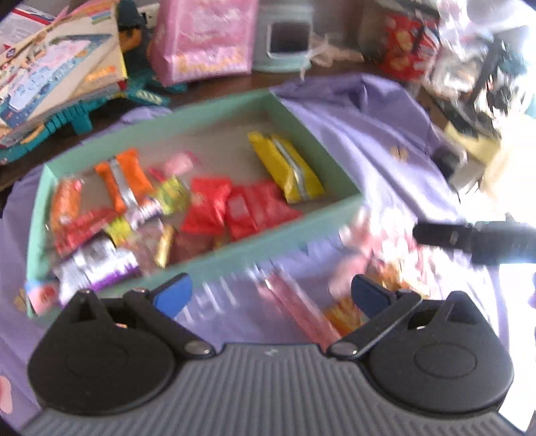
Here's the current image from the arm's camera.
Question: Is the breadth of the red foil packet at column 205, row 217 smaller than 6 centimeters? (Y/N)
Answer: Y.

Question: Distance of the green box from the lens?
Answer: Close to 22.0 centimeters.

